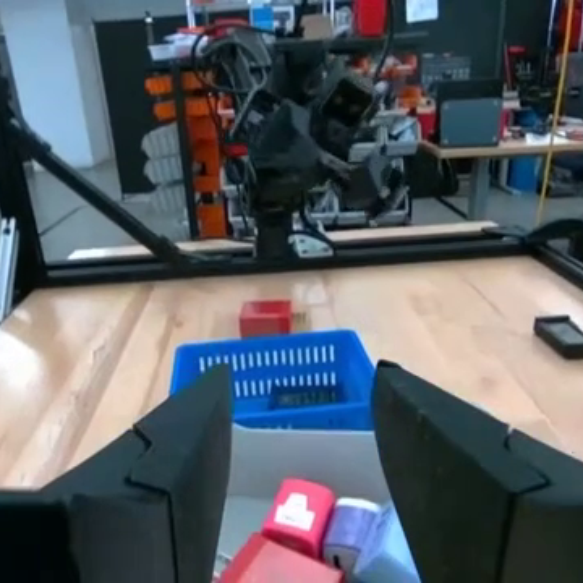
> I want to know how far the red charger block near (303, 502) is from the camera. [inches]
Approximately 11.8 in.
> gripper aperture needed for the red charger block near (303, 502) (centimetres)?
Roughly 3.2 cm.
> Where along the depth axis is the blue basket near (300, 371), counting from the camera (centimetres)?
That's 44.3 cm.
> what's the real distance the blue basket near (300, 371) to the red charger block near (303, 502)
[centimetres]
Around 15.4 cm.
